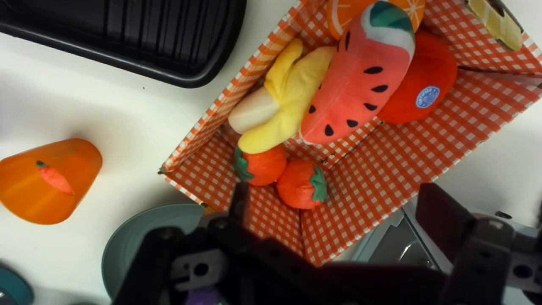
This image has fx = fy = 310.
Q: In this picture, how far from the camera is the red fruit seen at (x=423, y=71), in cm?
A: The estimated depth of the red fruit seen at (x=423, y=71) from the camera is 23.9 centimetres.
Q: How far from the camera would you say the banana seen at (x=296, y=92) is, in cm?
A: In camera coordinates, the banana seen at (x=296, y=92) has a depth of 26.9 centimetres.
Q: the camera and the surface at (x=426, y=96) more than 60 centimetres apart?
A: no
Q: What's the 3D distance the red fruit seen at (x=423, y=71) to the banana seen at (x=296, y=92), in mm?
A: The segment joining the red fruit seen at (x=423, y=71) and the banana seen at (x=296, y=92) has a length of 101 millimetres.
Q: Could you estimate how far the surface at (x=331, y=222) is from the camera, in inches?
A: The surface at (x=331, y=222) appears at a camera distance of 12.3 inches.
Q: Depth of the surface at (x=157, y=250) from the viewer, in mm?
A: In camera coordinates, the surface at (x=157, y=250) has a depth of 100 millimetres.
